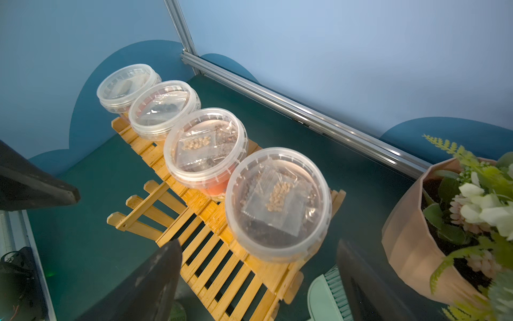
- the end tub at (277, 205) left-right relation to gripper: Right
- the end tub at (277, 205) along-axis offset from fingertips: 1.1 in
